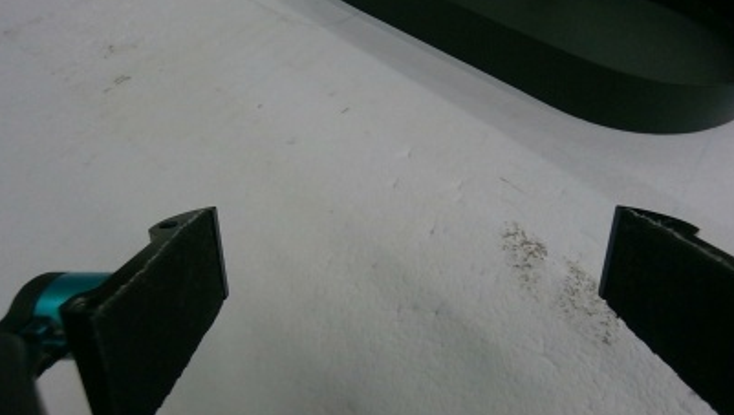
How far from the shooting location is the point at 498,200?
17.0 cm

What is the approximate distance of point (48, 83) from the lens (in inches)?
8.53

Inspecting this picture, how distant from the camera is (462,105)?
0.669ft

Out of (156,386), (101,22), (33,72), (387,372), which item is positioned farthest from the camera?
(101,22)

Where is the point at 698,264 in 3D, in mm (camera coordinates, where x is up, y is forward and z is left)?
(-10, 70, -59)

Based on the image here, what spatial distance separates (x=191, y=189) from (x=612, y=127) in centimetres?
20.0

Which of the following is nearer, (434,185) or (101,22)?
(434,185)

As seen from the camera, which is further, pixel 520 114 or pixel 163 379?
pixel 520 114

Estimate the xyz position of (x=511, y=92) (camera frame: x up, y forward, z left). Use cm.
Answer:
(6.1, 21.0, -7.7)

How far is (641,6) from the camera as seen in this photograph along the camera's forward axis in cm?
26.0

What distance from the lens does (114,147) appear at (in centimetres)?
18.8

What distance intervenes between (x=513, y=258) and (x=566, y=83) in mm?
96

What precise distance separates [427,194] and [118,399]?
0.134m

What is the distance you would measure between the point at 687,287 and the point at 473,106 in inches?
5.80

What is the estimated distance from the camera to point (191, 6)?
0.859ft

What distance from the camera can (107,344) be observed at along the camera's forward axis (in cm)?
5.5

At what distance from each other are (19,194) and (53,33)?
13.1 cm

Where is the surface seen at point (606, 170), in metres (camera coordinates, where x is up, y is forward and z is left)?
(0.017, 0.179, -0.109)

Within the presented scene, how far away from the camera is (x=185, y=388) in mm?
127

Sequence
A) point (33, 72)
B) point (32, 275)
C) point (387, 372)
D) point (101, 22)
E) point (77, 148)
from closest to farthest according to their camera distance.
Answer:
point (387, 372) < point (32, 275) < point (77, 148) < point (33, 72) < point (101, 22)

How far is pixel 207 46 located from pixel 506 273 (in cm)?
20.9

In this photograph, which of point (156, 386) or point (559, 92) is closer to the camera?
point (156, 386)

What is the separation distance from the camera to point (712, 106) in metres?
0.178
